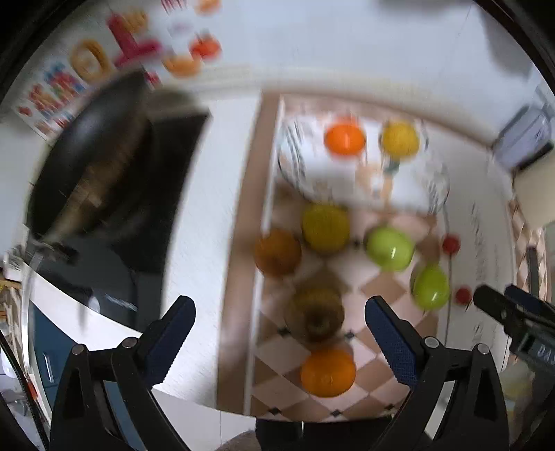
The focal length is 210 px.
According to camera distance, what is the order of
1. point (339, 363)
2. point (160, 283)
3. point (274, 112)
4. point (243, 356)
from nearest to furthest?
point (339, 363), point (243, 356), point (160, 283), point (274, 112)

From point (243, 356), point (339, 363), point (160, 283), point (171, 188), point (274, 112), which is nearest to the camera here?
point (339, 363)

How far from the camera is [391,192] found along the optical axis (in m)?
0.286

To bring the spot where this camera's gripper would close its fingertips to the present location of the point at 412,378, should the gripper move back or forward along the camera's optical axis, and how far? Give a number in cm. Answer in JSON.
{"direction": "back", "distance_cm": 7.8}

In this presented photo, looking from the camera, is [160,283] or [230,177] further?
[230,177]

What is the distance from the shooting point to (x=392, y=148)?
25.6 cm

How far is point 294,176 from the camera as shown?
293mm

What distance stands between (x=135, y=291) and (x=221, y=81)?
0.415 meters

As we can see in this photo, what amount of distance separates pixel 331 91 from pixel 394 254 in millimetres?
321

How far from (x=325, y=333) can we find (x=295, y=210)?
168mm

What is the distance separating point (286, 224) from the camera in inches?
11.37

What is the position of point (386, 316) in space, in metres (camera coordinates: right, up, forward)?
(0.048, -0.036, 0.081)

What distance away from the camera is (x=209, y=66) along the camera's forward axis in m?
0.295

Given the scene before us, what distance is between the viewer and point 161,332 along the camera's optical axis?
2.69 inches

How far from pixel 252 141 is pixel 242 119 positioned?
2.58 inches

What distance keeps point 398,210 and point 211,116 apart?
378 mm

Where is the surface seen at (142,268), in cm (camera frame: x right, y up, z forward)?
(-21.2, -5.1, 27.8)

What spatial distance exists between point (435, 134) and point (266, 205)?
397mm

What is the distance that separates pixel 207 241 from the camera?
288 mm

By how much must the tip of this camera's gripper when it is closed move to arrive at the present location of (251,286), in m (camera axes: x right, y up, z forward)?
(-0.036, -0.030, 0.138)

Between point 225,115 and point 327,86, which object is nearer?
point 327,86

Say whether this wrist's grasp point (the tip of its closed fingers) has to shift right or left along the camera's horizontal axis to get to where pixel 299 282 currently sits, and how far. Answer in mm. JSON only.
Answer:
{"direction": "right", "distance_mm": 26}

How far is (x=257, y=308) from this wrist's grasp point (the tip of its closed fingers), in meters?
0.144

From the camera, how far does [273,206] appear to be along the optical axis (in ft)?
0.974

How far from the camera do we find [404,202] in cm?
27.9

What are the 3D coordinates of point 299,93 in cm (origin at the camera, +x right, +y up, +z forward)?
(3.9, 27.9, 35.0)

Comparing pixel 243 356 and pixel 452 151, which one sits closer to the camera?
pixel 243 356
